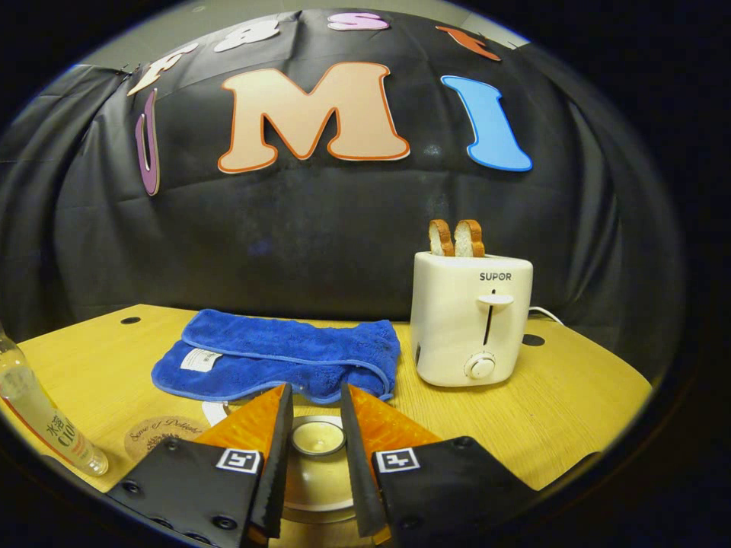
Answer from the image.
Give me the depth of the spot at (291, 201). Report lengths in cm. 41.8
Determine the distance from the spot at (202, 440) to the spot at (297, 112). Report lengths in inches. 21.0
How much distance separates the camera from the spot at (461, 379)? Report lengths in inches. 9.5
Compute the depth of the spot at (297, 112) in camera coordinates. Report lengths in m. 0.359
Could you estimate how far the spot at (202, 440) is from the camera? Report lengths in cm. 5.8
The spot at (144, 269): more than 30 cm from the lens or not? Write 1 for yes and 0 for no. 1
